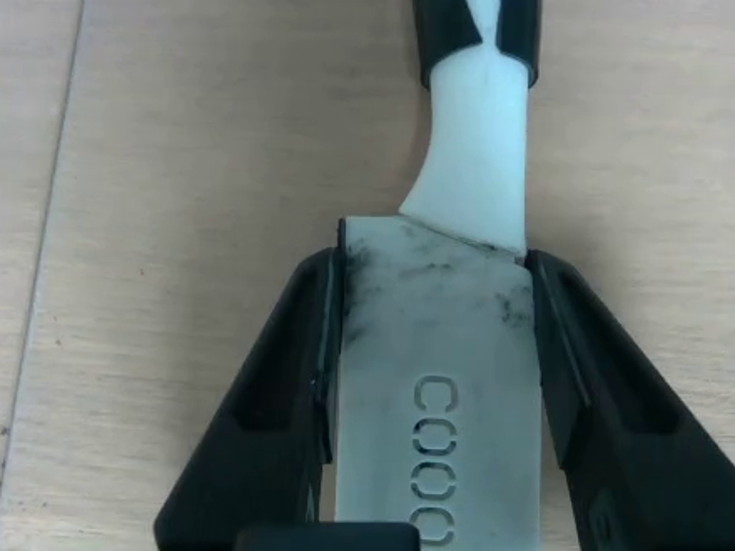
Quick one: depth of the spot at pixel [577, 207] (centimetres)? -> 14.8cm
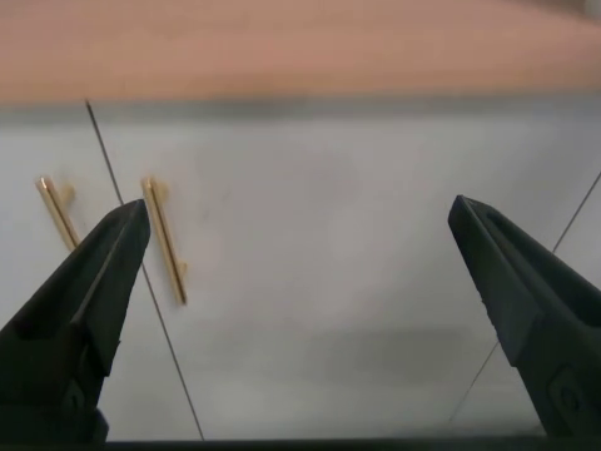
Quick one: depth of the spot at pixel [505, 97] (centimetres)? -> 28.8cm
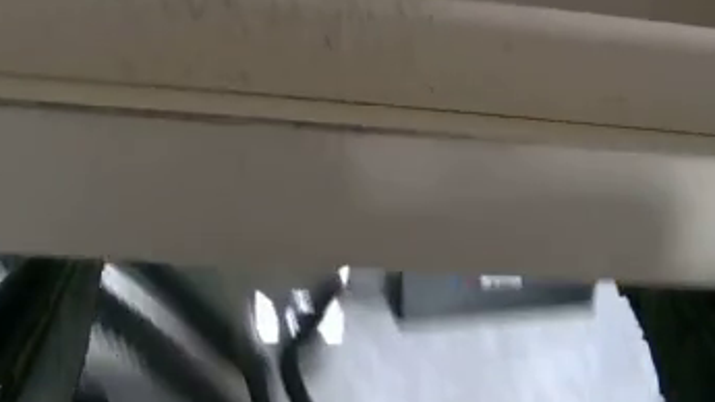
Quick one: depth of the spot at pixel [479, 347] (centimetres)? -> 65.9cm
